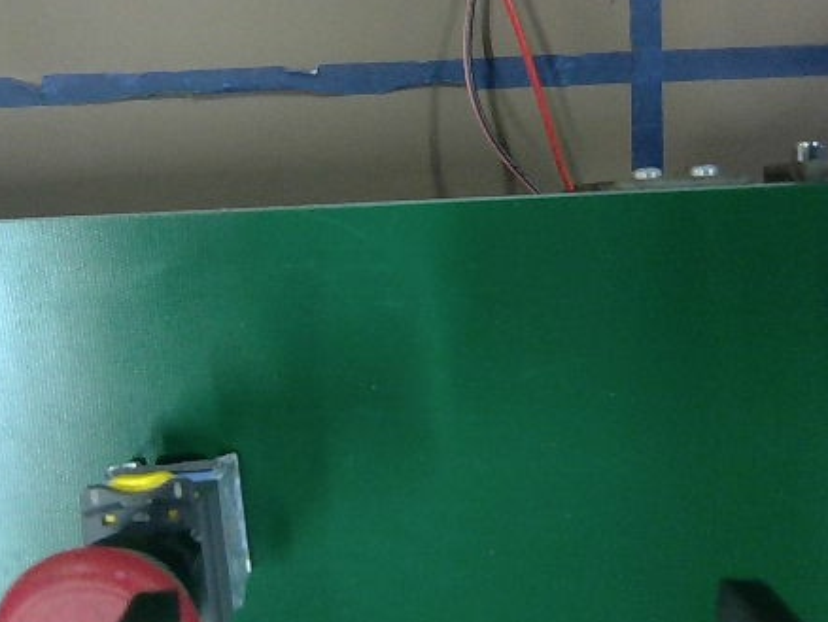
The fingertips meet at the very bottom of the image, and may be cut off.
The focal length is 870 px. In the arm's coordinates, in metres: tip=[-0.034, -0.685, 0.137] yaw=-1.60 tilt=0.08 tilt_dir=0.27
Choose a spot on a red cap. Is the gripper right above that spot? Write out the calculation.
Red cap: pixel (57, 619)
Going straight down, the gripper lands at: (432, 510)
Offset right in the picture ≈ -0.076 m
Offset up in the picture ≈ -0.005 m
Picture right, in the arm's axes = (cos(yaw), sin(yaw)) = (cos(-1.60), sin(-1.60)) = (-0.029, -1.000)
Picture up, in the arm's axes = (-sin(yaw), cos(yaw)) = (1.000, -0.029)
Move = offset right × picture right + offset up × picture up = -0.076 × (-0.029, -1.000) + (-0.005) × (1.000, -0.029) = (-0.003, 0.076) m
New position = tip + move = (-0.034, -0.685) + (-0.003, 0.076) = (-0.037, -0.609) m
Distance to move = √((-0.003)² + 0.076²) = 0.076 m
Lined up (within 0.02 m)? 0.076 ≥ 0.02, so no
